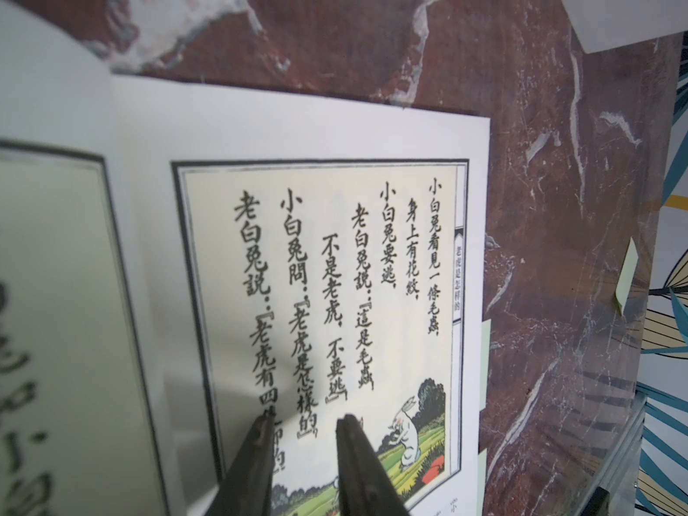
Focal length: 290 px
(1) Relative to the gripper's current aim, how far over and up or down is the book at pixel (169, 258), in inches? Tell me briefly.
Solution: Roughly 1.4 inches left and 2.1 inches up.
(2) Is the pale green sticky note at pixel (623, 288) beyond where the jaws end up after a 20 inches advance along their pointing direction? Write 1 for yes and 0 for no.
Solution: 0
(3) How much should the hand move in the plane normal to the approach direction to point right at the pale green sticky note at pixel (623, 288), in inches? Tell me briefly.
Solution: Shift 14.1 inches right and 3.3 inches down.
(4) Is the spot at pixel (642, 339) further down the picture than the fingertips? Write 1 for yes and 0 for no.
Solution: 0.
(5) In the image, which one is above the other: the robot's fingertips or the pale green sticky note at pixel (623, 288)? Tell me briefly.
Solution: The pale green sticky note at pixel (623, 288) appears above the robot's fingertips in the image.
